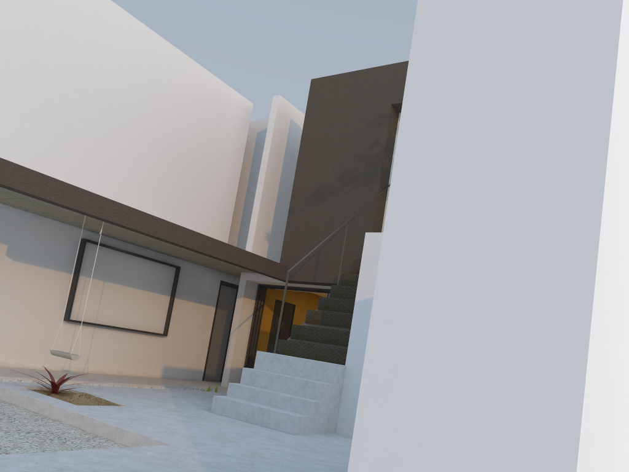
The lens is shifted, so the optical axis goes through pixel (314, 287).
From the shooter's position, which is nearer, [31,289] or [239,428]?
[239,428]

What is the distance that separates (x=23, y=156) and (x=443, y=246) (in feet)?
25.8

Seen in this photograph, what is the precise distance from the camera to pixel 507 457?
3.60 feet

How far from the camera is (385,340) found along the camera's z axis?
4.26ft

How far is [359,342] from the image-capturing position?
19.4ft

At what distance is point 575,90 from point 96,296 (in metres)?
8.50

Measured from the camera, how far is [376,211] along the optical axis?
8.70m

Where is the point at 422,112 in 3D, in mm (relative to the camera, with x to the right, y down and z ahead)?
(272, -438, 1363)

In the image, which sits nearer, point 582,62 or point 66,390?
point 582,62

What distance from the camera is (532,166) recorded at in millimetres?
1185

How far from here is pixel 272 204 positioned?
10.8m

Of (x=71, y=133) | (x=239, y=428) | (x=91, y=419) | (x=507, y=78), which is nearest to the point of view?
(x=507, y=78)

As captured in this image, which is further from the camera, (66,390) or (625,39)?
(66,390)

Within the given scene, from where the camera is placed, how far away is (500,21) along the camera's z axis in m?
1.29

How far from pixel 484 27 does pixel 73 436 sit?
4.02m

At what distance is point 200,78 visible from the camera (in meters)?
10.1

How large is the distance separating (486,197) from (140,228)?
6.28 m

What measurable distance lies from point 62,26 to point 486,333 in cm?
878

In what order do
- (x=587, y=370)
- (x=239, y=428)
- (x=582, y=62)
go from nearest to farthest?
(x=587, y=370) → (x=582, y=62) → (x=239, y=428)

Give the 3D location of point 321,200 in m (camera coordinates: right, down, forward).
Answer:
(0.12, -1.49, 9.29)

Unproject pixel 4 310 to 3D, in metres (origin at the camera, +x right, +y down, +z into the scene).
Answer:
(-4.28, 0.32, 7.50)

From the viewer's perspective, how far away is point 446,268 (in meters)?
1.25

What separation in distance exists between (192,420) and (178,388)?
149 inches
